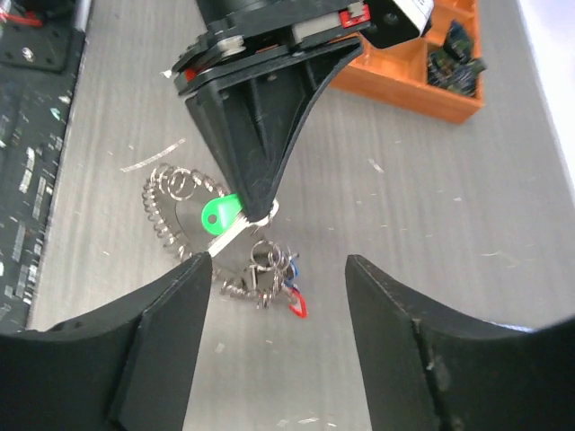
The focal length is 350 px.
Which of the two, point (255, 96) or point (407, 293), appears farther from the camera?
point (255, 96)

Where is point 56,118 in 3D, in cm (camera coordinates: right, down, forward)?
(-25.4, -11.4, 39.1)

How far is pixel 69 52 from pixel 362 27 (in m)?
0.386

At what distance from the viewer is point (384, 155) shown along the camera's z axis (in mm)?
476

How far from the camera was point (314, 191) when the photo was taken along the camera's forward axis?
43.5 centimetres

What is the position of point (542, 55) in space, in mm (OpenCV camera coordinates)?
(461, -292, 620)

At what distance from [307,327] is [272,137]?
24.6cm

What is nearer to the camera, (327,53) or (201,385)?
(327,53)

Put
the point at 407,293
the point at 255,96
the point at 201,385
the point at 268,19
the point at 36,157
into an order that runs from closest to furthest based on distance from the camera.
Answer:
the point at 407,293 < the point at 268,19 < the point at 255,96 < the point at 201,385 < the point at 36,157

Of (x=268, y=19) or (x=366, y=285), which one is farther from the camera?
(x=268, y=19)

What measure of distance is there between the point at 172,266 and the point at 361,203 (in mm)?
238

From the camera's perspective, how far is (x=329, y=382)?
366mm

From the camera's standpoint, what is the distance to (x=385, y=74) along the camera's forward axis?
1.499ft

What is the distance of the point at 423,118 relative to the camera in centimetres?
51.3

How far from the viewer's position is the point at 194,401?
0.333m

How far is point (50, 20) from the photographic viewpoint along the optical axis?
418 millimetres

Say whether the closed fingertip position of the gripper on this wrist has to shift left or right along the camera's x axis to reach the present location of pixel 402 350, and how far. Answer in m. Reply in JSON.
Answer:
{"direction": "right", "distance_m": 0.030}

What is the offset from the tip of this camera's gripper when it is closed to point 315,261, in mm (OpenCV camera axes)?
(40, 31, 257)

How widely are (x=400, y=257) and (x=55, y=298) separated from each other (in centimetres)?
37.6

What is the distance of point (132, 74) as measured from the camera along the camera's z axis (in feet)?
1.414

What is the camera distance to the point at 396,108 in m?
0.508

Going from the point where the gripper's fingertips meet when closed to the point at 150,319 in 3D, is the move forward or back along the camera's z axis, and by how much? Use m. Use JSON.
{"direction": "back", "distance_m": 0.065}

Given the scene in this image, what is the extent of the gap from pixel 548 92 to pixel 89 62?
70.9 cm

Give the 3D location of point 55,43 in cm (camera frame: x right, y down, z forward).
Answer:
(-26.8, -20.7, 41.1)

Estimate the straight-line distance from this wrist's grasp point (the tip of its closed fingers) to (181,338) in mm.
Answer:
54

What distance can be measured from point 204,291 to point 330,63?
0.144 meters

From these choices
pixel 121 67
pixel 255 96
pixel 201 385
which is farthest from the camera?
pixel 121 67
